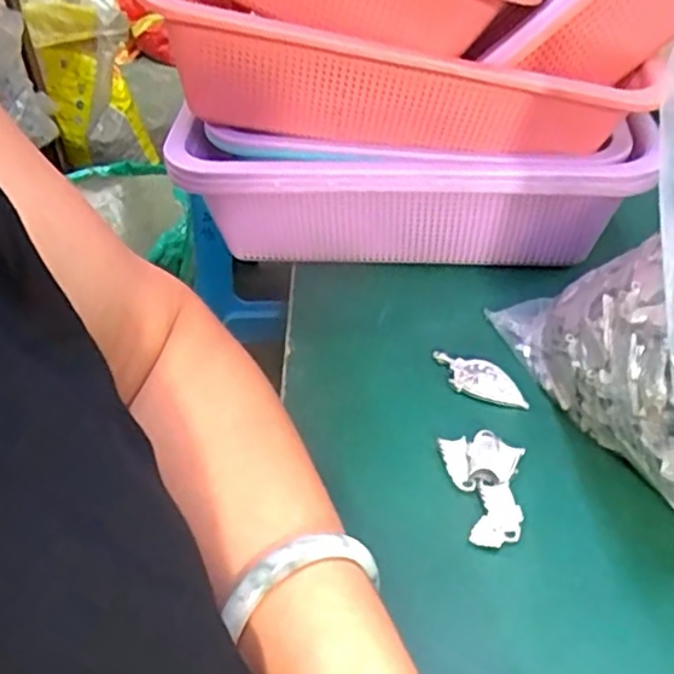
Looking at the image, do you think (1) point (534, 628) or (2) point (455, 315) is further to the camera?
(2) point (455, 315)

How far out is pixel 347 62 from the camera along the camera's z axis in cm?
37.5

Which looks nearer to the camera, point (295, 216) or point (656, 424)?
point (656, 424)

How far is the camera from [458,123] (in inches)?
16.23

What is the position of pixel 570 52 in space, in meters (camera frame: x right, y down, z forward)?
(0.131, -0.160, 0.395)

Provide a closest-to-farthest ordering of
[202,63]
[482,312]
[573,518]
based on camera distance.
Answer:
[573,518] → [202,63] → [482,312]

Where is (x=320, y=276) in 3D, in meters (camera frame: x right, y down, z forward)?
(-0.011, -0.042, 0.485)

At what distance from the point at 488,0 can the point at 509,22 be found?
0.023 meters

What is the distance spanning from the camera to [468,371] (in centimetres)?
40.1

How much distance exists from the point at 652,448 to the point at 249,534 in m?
0.168

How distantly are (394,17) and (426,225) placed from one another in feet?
0.420

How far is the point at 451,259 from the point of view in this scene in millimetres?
473

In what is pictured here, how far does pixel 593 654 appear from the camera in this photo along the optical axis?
0.287m

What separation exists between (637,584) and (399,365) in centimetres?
16.8

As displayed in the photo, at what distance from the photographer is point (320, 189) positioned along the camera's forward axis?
414 millimetres

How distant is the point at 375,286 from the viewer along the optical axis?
0.473 metres

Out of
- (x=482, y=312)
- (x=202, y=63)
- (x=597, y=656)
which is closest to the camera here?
(x=597, y=656)

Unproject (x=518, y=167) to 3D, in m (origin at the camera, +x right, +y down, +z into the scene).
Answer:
(0.105, -0.098, 0.407)

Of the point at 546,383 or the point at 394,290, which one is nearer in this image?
the point at 546,383

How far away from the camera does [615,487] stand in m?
0.343

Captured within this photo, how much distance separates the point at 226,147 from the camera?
435mm

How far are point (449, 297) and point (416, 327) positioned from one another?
4.1 cm

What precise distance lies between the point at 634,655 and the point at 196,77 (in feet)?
1.197
